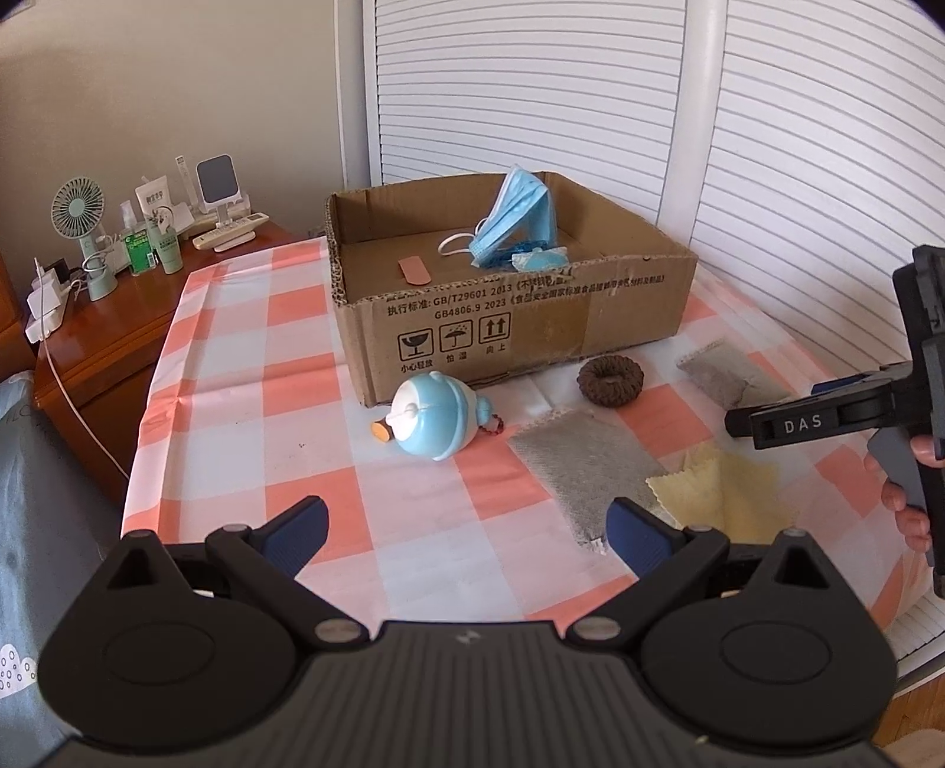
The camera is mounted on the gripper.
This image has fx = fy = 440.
Between the checked table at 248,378 and the blue mask, the lens is nearest to the checked table.
Of the blue toy and the box, the one with the larger depth is the box.
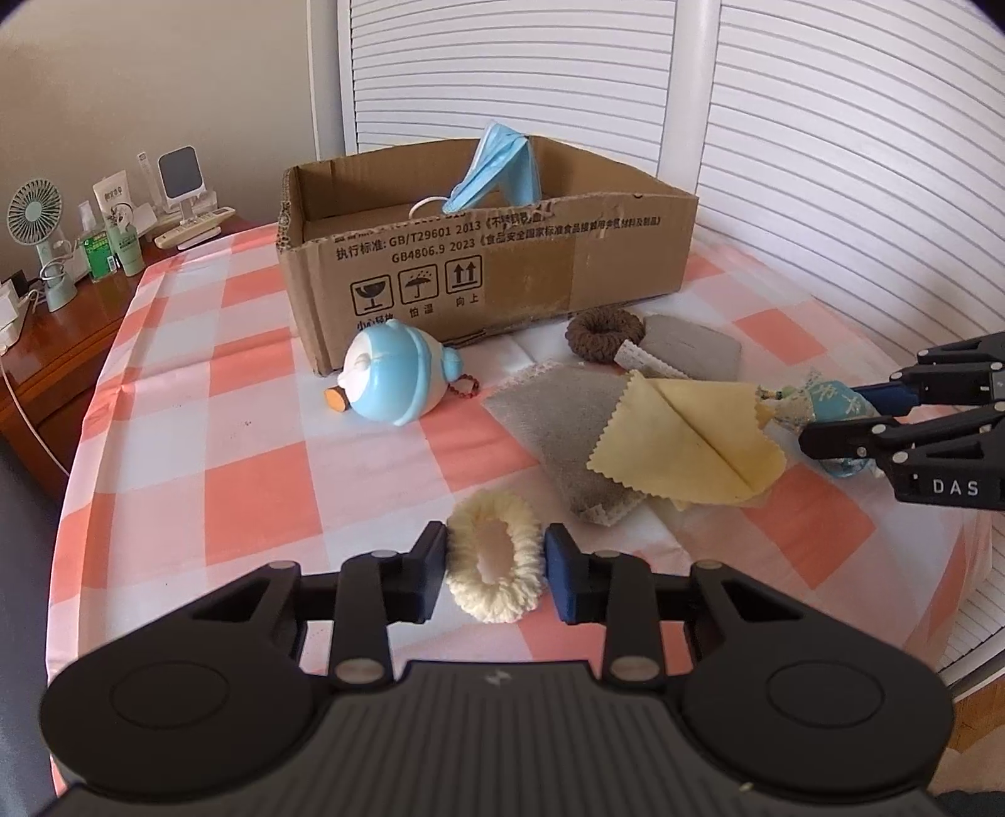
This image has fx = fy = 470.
Between the sachet and the cream scrunchie at 494,554, the lens is nearest to the cream scrunchie.
Of the grey cloth at 558,414 and the blue face mask, the one with the larger depth is the blue face mask.
